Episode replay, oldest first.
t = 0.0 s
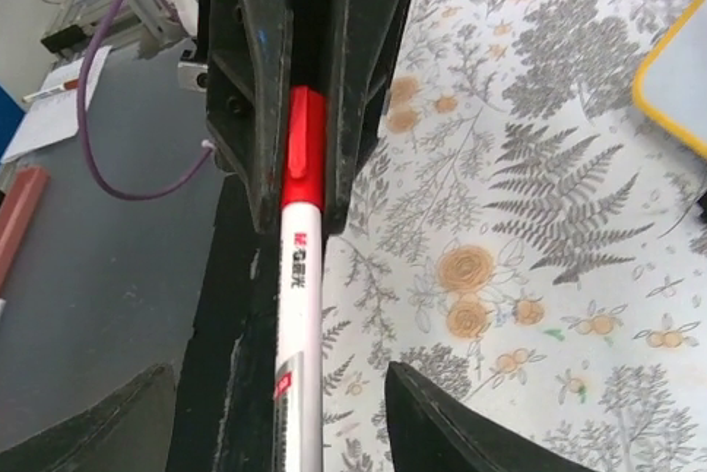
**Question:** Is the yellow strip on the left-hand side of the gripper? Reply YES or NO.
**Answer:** NO

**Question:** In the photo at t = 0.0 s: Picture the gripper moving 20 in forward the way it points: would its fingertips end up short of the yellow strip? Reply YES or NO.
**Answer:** NO

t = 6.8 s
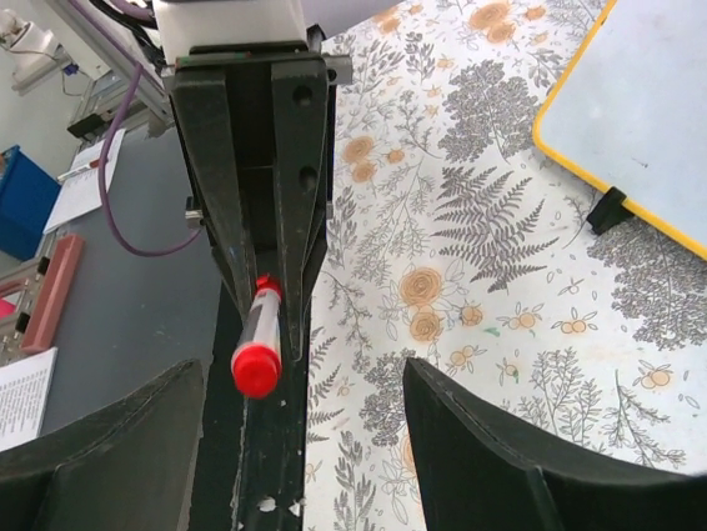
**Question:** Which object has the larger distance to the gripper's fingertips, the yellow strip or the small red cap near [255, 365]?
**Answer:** the yellow strip

